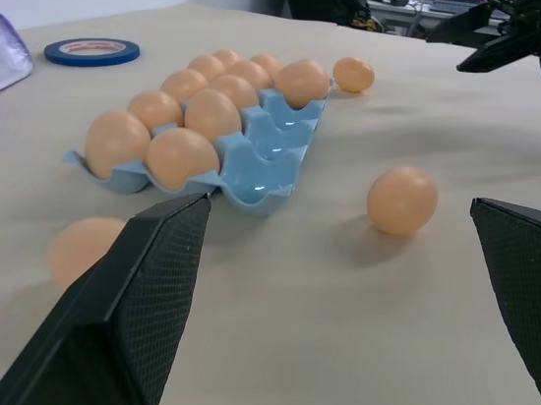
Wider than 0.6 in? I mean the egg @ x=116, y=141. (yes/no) Yes
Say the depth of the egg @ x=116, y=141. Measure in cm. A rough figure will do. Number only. 24
